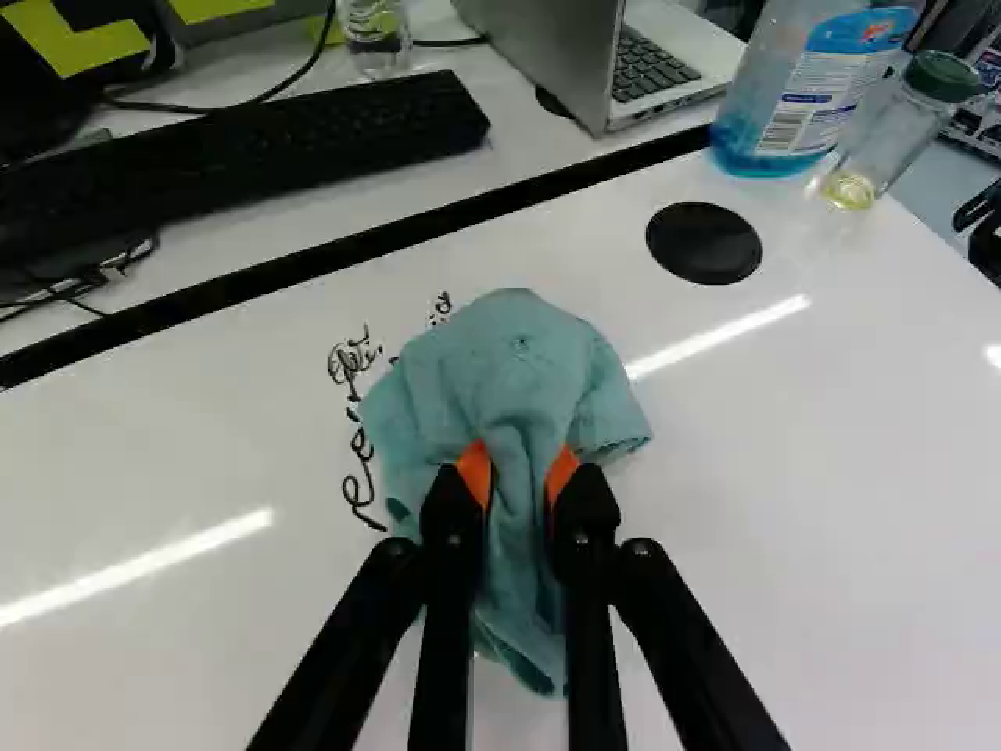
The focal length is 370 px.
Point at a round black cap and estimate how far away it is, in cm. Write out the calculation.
Pixel: (704, 243)
Edges: (648, 243), (760, 243)
Apparent span = 760 - 648 = 112 px
Physical span: about 9.0 cm
Distance = focal length * physical span / apparent span = 370 * 9.0 / 112 = 29.7 cm
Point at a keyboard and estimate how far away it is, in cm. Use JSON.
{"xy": [227, 157], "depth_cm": 29.9}
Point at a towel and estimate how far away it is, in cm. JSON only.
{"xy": [440, 399], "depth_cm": 16.1}
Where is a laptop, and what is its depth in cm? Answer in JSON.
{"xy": [599, 46], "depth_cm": 28.3}
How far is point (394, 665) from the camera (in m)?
0.181
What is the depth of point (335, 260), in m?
0.299
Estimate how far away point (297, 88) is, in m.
0.388
